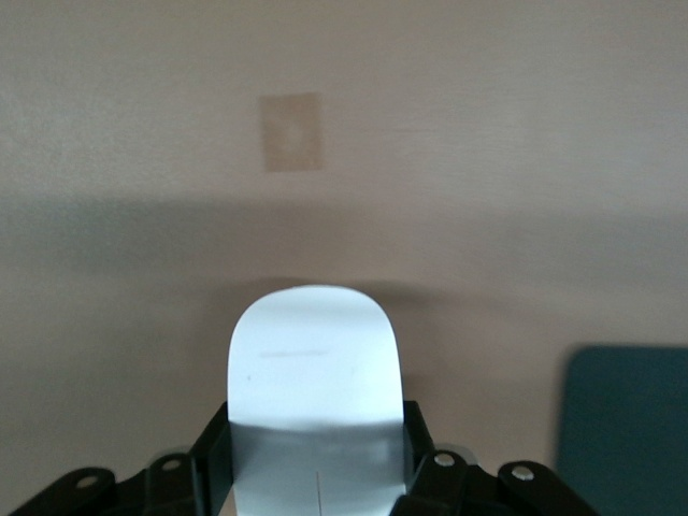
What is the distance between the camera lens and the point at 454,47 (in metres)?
0.161

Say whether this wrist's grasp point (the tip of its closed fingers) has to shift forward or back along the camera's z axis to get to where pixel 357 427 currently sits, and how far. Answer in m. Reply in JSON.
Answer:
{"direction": "back", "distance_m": 0.021}

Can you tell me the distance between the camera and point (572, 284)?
0.176 m

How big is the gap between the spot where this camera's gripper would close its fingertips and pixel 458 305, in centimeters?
7.4

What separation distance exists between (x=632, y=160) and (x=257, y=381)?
0.170m

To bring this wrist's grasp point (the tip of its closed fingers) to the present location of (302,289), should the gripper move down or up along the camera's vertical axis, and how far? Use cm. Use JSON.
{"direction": "up", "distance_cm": 5.3}

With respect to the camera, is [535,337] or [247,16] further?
[535,337]

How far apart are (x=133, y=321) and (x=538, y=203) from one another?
0.581 ft

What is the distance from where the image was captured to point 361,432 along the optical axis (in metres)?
0.143

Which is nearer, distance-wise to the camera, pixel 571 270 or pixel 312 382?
pixel 312 382

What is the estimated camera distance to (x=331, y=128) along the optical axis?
16.5 centimetres

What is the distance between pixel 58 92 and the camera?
0.163 m

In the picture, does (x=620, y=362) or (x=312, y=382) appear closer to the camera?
(x=312, y=382)

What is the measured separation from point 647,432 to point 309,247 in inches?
6.83

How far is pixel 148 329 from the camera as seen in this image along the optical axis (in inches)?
7.00

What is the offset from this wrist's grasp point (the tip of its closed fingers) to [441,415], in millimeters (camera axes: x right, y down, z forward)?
(52, 6, 21)

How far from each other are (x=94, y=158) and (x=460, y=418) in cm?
19.0

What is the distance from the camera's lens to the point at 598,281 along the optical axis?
0.176 meters

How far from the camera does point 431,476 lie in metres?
0.106

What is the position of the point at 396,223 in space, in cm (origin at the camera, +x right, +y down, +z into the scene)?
(2.0, -1.6, 17.1)

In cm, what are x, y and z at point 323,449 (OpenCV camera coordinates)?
(-0.8, 6.4, 14.3)

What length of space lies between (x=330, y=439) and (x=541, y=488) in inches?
2.70

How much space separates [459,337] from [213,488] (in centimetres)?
11.0

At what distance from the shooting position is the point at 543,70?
0.162 meters

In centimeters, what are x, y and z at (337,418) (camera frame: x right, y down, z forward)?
(-0.4, 5.4, 14.3)
